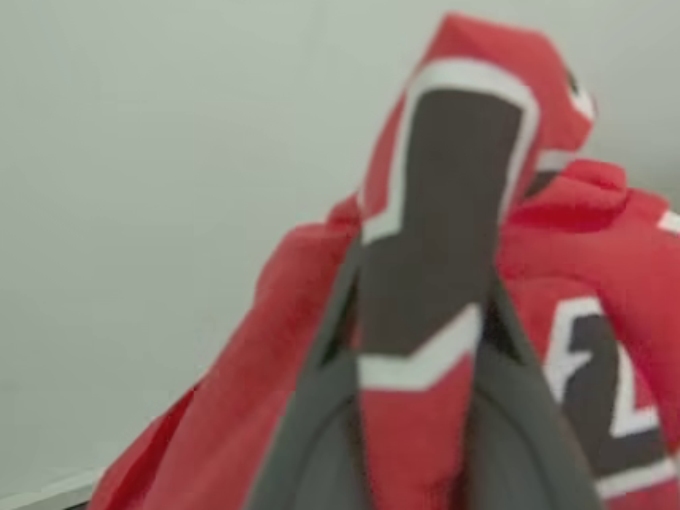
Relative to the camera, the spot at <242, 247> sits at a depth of 67.3 centimetres.
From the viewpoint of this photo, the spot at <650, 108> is 83.9 centimetres away.
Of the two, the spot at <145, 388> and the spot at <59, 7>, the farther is the spot at <145, 388>.
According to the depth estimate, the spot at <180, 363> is 71.3 centimetres from the camera.
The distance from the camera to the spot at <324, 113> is 63.5 centimetres.
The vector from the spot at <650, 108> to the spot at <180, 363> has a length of 56.0 centimetres.
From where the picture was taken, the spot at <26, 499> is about 70.5 centimetres away.
